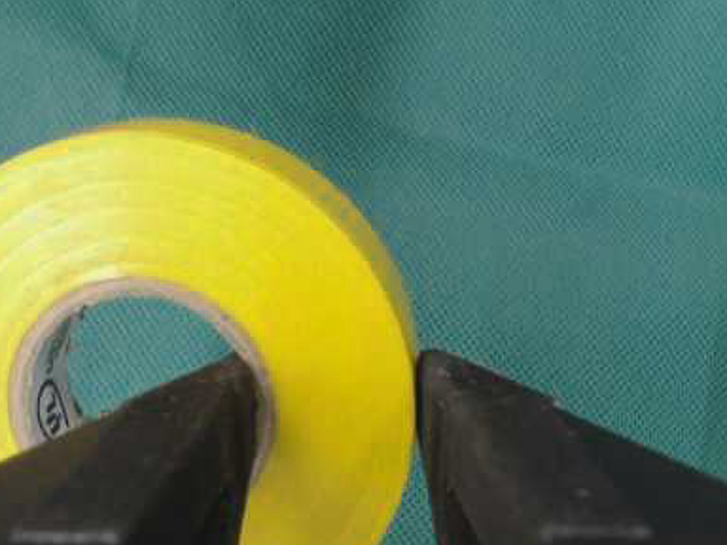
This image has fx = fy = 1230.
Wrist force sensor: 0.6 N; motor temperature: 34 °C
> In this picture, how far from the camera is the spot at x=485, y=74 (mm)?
Roughly 277 mm.
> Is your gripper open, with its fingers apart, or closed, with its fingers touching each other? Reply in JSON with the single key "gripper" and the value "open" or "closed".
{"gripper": "open"}
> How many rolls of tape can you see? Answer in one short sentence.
I can see one roll of tape.
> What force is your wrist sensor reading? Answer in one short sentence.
My wrist force sensor reads 0.6 N.
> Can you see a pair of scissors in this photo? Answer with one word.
No
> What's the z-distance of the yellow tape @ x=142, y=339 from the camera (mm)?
Roughly 248 mm.
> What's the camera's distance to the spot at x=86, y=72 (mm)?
Roughly 257 mm.
